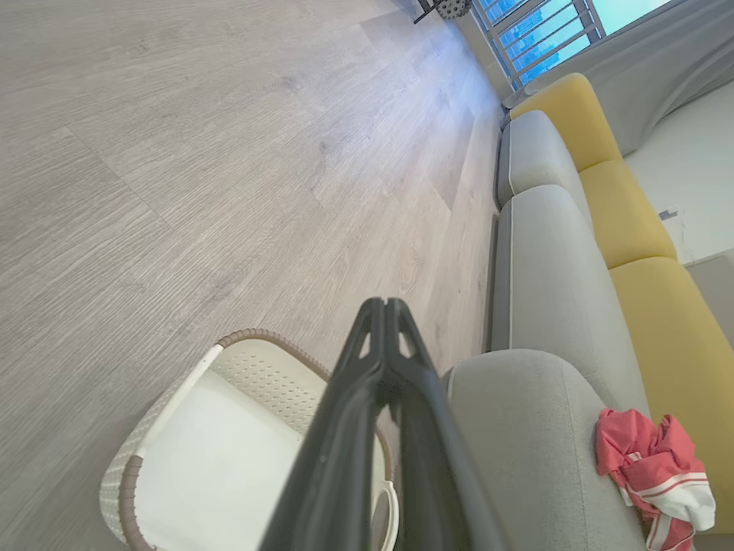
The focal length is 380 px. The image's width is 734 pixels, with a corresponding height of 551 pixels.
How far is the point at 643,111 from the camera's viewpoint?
290.6 centimetres

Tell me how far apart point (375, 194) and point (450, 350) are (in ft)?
1.59

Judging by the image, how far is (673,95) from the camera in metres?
2.80

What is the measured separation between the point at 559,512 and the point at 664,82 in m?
3.71

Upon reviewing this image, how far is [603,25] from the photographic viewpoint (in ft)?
9.76

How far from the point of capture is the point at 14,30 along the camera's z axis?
484 mm

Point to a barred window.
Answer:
[541, 30]

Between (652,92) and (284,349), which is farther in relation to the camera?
(652,92)

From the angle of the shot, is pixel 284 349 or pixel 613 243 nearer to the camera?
pixel 284 349

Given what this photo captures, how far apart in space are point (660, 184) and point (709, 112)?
0.95m

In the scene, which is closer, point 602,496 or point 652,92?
point 602,496

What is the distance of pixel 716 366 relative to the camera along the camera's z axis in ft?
3.92

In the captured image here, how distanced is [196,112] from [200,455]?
55.5 cm

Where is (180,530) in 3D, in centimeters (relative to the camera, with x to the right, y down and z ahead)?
(-19.4, 26.6, 39.9)

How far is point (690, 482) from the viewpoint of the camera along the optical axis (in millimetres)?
505

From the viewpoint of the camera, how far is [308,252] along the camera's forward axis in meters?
0.75

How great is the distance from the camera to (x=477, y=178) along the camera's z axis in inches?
73.93

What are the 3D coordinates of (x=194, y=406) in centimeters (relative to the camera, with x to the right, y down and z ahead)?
(-19.7, 15.0, 44.2)
